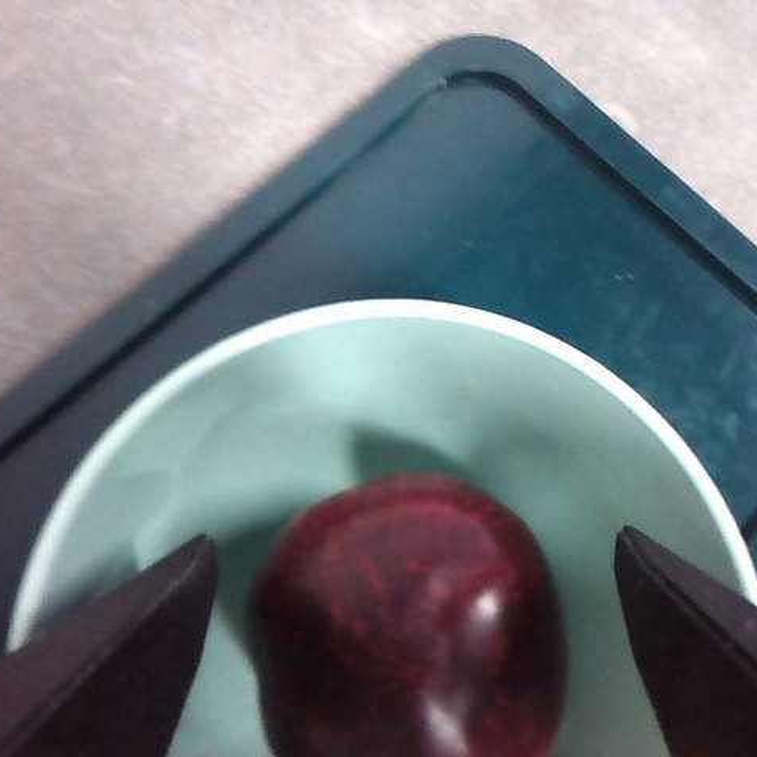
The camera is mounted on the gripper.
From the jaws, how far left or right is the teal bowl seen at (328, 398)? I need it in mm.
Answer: left 20
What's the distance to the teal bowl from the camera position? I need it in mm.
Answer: 152
